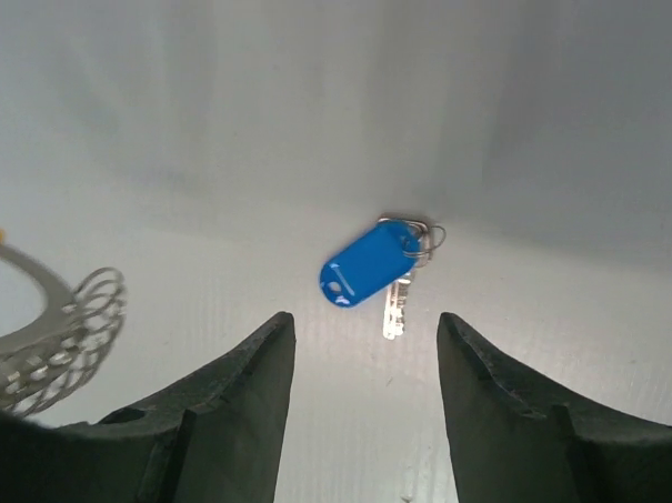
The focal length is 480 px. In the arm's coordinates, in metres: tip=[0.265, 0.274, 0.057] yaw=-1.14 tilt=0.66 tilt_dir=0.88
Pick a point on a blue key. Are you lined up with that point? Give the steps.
Blue key: pixel (371, 263)
Spot straight below the gripper: (401, 276)
Gap right in the image ~ -0.014 m
Gap up in the image ~ 0.004 m
Image right, in the arm's axes = (cos(yaw), sin(yaw)) = (cos(-1.14), sin(-1.14)) = (0.418, -0.909)
Image up, in the arm's axes = (-sin(yaw), cos(yaw)) = (0.909, 0.418)
Move = gap right * image right + gap up * image up = -0.014 * (0.418, -0.909) + 0.004 * (0.909, 0.418) = (-0.002, 0.014) m
Goal = tip + move = (0.265, 0.274) + (-0.002, 0.014) = (0.263, 0.288) m
Length of the move = sqrt((-0.002)**2 + 0.014**2) = 0.014 m
Lined up (within 0.02 m)? 0.014 < 0.02, so yes
